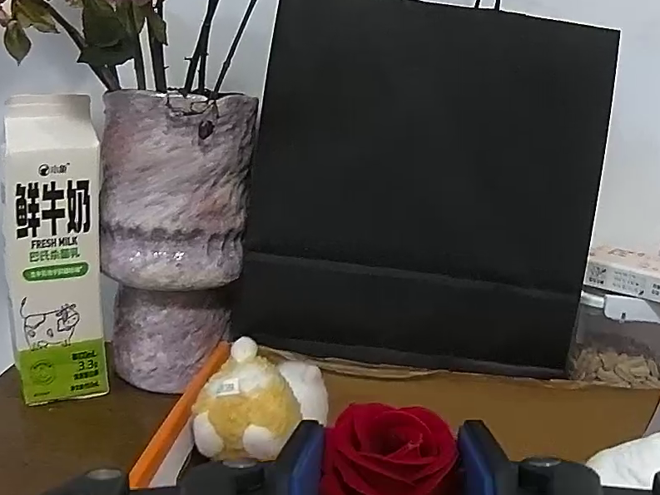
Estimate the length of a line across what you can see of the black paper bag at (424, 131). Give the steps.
Real size ≈ 24.6 cm
Opposite edges: (262, 106), (603, 159)
Size in pixels = √((603 - 262)² + (159 - 106)²) = 345 px
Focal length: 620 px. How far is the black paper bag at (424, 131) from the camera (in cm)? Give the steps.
Depth = focal length × real size / size in pixels = 620 × 24.6 / 345 = 44.2 cm
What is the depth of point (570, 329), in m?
0.459
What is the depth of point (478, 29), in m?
0.411
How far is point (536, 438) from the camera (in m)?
0.432
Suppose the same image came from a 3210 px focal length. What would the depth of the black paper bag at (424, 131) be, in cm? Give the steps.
Depth = focal length × real size / size in pixels = 3210 × 24.6 / 345 = 228.9 cm
